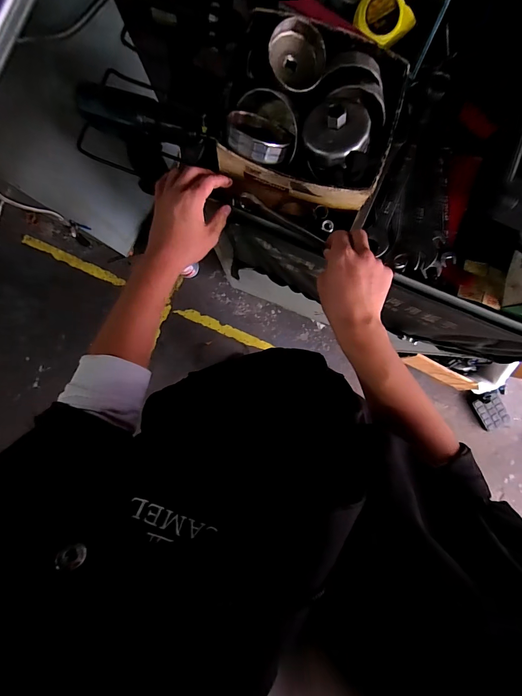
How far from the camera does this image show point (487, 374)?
49.63 inches

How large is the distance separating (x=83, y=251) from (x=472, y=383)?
5.670 ft

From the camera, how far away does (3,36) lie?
48.5 centimetres

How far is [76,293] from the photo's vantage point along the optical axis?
4.983 ft

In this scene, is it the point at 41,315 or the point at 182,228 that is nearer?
the point at 182,228

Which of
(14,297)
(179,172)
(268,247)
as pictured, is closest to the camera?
(179,172)

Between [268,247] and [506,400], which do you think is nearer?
[268,247]

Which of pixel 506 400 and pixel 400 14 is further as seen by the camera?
pixel 506 400

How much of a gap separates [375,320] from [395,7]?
0.413 metres

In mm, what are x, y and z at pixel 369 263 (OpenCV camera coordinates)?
(124, -97, 364)

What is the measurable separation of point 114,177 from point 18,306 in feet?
2.861

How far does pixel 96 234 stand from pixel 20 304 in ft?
2.377

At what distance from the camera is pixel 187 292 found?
143.3 centimetres

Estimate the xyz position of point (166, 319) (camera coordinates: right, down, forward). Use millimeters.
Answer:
(-422, -127, 1426)

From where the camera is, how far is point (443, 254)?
464 millimetres

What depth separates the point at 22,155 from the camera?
700 millimetres

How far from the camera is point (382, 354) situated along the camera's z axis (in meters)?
0.358

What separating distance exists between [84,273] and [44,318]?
281 mm

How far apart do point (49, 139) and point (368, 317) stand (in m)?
0.849

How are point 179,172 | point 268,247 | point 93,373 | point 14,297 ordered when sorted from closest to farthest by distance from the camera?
1. point 93,373
2. point 179,172
3. point 268,247
4. point 14,297

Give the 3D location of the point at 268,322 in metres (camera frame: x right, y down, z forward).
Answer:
(0.031, -0.117, 1.453)

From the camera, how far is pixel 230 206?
17.63 inches

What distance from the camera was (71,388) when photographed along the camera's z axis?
35.9 centimetres
